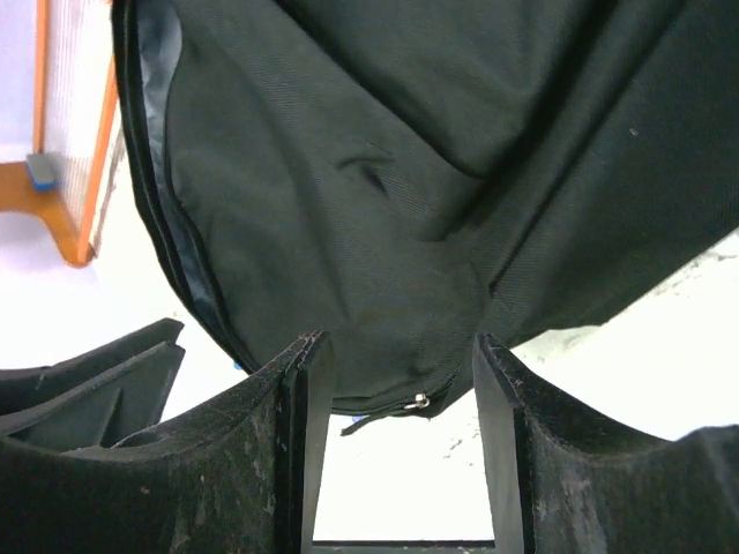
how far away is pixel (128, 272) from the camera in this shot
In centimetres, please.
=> 70.2 centimetres.
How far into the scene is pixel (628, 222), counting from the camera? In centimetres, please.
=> 16.8 centimetres.
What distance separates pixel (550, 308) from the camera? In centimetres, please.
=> 19.9 centimetres.
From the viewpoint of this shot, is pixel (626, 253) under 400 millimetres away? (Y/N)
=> Y.
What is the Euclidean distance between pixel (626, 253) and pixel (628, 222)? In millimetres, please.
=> 16 millimetres.
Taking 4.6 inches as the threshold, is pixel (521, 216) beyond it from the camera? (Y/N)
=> Y.
